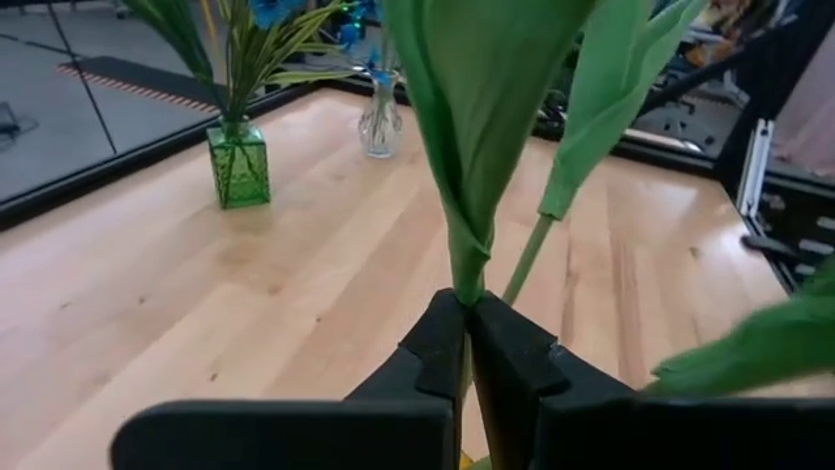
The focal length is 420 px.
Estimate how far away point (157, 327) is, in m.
0.31
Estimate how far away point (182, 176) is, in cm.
49.5
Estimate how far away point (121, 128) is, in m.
2.35
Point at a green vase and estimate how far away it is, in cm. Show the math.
Position in the image: (236, 139)
Edge pixels: (234, 123), (245, 205)
Span in pixels = √((245 − 234)² + (205 − 123)²) = 83 px
Actual span ≈ 8.7 cm
Distance = focal length × actual span / span in pixels = 420 × 8.7 / 83 = 44.0 cm
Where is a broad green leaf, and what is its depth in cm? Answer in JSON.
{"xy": [457, 43], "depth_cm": 8.1}
